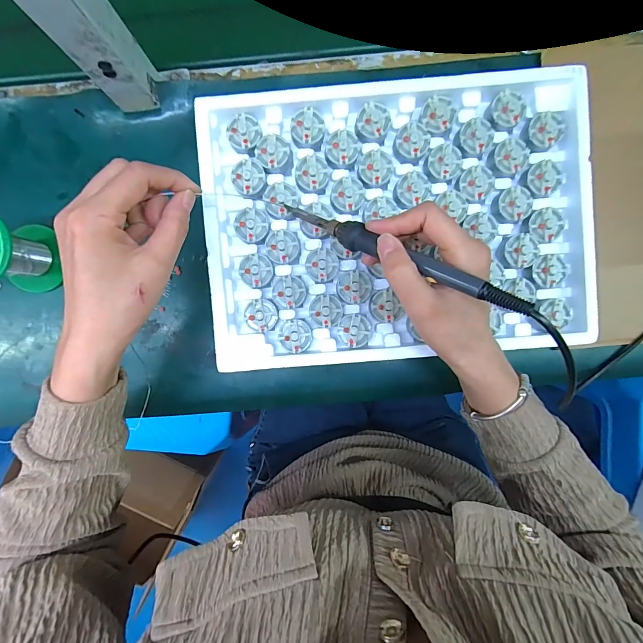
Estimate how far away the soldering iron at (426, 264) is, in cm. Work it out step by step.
Edges: (283, 204), (524, 314)
Actual span across the line of sight ~ 19.8 cm
Span in pixels = sqrt((524 - 283)**2 + (314 - 204)**2) = 265 px
Focal length ~ 350 px
Distance from the camera = focal length * actual span / span in pixels = 350 * 19.8 / 265 = 26.2 cm
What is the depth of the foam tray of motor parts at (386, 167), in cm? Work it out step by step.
Edges: (203, 230), (591, 197)
Actual span across the line of sight ~ 37.1 cm
Span in pixels = sqrt((591 - 203)**2 + (230 - 197)**2) = 389 px
Distance from the camera = focal length * actual span / span in pixels = 350 * 37.1 / 389 = 33.4 cm
